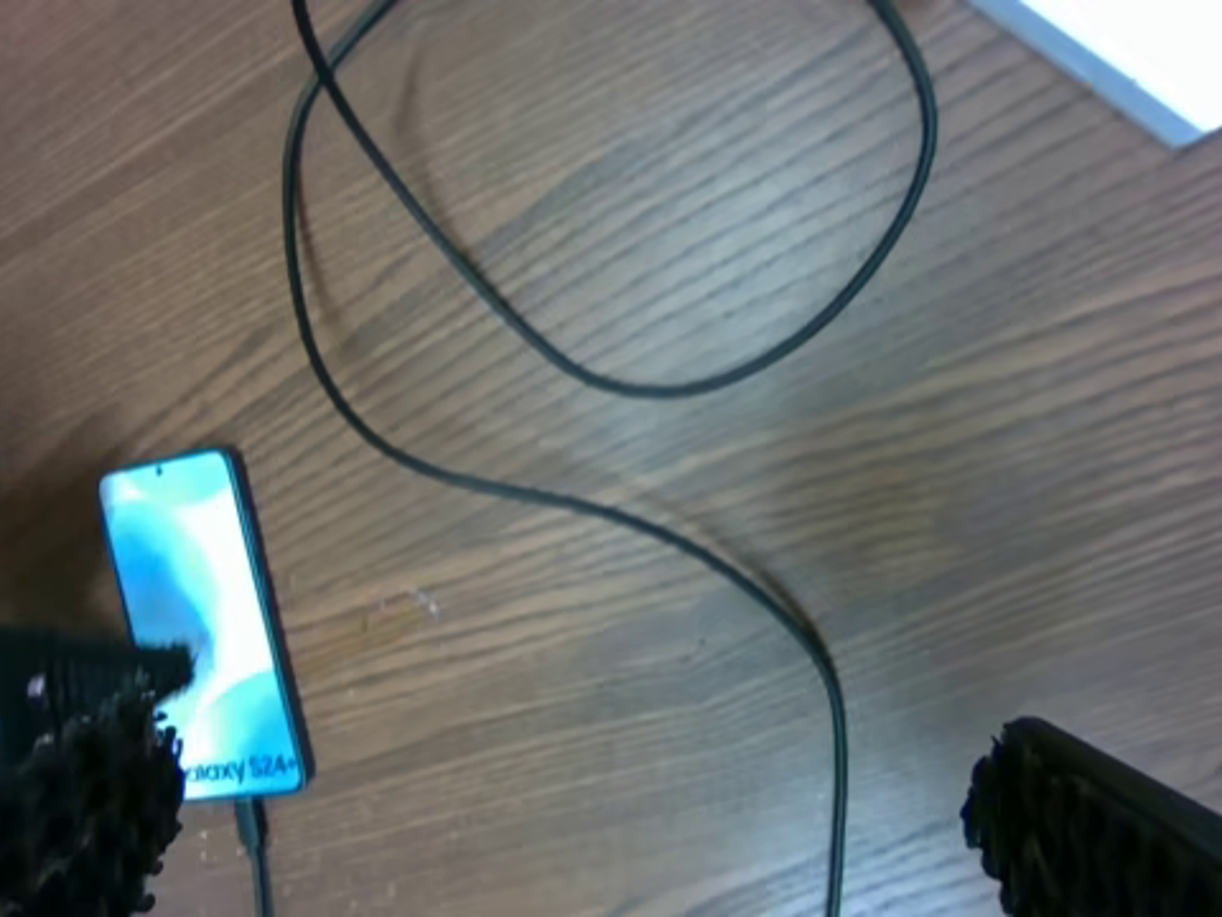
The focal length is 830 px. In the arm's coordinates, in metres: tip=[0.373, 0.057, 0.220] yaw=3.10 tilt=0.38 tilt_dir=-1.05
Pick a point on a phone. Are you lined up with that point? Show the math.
Phone: pixel (182, 523)
Where the gripper would land: (723, 482)
Gap right in the picture ~ -0.237 m
Gap up in the picture ~ -0.026 m
Picture right, in the arm's axes = (cos(yaw), sin(yaw)) = (cos(3.10), sin(3.10)) = (-0.999, 0.042)
Picture up, in the arm's axes = (-sin(yaw), cos(yaw)) = (-0.042, -0.999)
Move = gap right * picture right + gap up * picture up = -0.237 * (-0.999, 0.042) + (-0.026) * (-0.042, -0.999) = (0.238, 0.016) m
New position = tip + move = (0.373, 0.057) + (0.238, 0.016) = (0.611, 0.073) m
Length of the move = sqrt(0.238**2 + 0.016**2) = 0.239 m
Lined up (within 0.02 m)? 0.239 >= 0.02, so no
